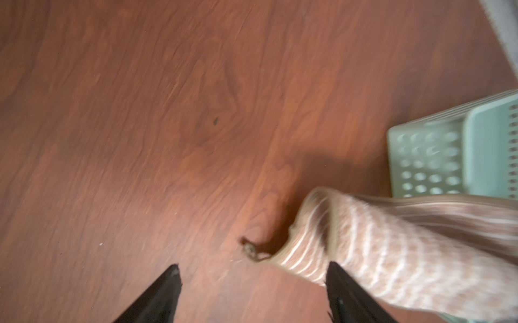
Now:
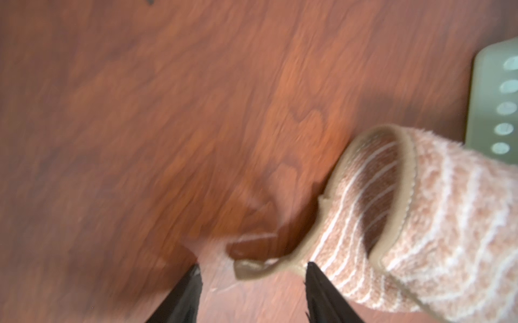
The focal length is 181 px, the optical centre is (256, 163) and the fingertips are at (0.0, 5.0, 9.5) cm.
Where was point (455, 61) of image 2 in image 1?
[374, 135]
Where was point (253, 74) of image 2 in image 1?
[256, 149]
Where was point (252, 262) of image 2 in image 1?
[251, 252]
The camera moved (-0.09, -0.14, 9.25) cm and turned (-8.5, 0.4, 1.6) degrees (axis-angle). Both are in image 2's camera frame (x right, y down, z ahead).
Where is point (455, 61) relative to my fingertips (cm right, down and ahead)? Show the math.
In image 1: (374, 135)
Lens distortion: small
With the camera's turn undone = (374, 135) rotated by (8.5, -0.4, -1.6) degrees = (375, 103)
Parallax in x = 375 - 455 = -80 px
Pixels from centre = 375 - 256 = 119 px
Depth = (focal length * move right - pixels from centre * move ahead) / parallax = (181 * (-0.09) - 119 * 9.25) / (-80) = (-16.29 - 1100.75) / (-80) = -1117.04 / (-80) = 14.0 cm
Right of the camera ≈ 15.4 cm
Down from the camera ≈ -7.5 cm
Offset = (right, down, depth) - fingertips = (15.4, -7.5, 14.0) - (0.0, 5.0, 9.5) = (15.4, -12.5, 4.5) cm
Between the fingers? no
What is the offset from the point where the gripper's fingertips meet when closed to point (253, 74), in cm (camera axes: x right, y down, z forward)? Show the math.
In image 1: (256, 149)
Lens distortion: small, but non-square pixels can throw off triangulation
Estimated depth ≈ 8.6 cm
Right of the camera ≈ -0.1 cm
Down from the camera ≈ -3.9 cm
Offset = (right, down, depth) - fingertips = (-0.1, -3.9, 8.6) - (0.0, 5.0, 9.5) = (-0.1, -8.9, -0.9) cm
Between the fingers? no
